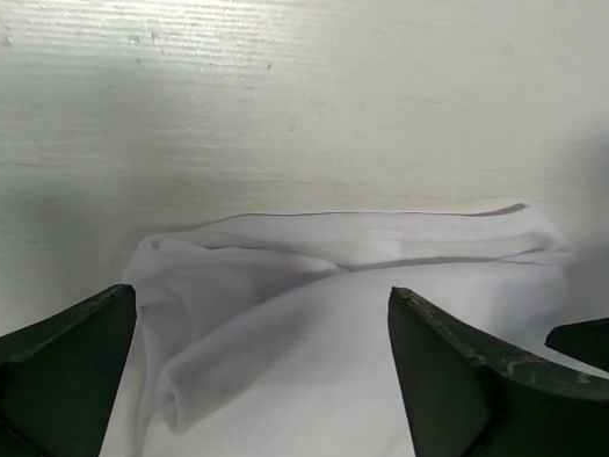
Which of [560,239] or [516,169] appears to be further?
[560,239]

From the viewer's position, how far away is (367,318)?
245 mm

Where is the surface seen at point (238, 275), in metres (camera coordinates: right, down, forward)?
(-0.031, 0.022, 0.210)

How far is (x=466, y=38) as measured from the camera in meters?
0.21

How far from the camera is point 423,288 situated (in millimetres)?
252

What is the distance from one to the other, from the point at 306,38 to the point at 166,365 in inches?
6.26

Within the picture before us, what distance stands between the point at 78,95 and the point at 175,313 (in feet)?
0.33

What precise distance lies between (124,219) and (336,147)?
0.10 metres

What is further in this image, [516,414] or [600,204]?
[600,204]

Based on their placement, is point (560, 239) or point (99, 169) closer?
point (99, 169)

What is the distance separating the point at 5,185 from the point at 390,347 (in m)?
0.20

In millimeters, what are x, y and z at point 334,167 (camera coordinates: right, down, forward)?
(13, -27, 208)

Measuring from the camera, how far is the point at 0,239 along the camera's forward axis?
0.552 ft

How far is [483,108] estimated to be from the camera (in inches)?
8.83

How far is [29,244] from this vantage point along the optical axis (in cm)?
17.3

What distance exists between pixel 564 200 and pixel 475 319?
3.30 inches

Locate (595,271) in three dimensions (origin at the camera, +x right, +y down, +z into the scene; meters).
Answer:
(0.184, 0.028, 0.297)

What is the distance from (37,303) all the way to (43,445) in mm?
110

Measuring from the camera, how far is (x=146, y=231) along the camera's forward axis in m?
0.19

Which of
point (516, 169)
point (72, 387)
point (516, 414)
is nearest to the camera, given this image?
point (516, 414)

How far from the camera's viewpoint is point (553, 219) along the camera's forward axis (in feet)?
0.88

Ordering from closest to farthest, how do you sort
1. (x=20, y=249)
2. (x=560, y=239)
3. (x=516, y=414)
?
1. (x=516, y=414)
2. (x=20, y=249)
3. (x=560, y=239)

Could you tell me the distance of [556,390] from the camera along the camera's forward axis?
2.64 inches
